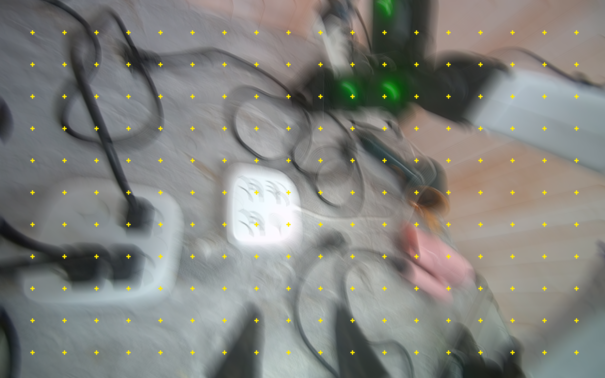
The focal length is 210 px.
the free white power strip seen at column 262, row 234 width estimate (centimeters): 9.8
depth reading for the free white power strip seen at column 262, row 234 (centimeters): 25.6
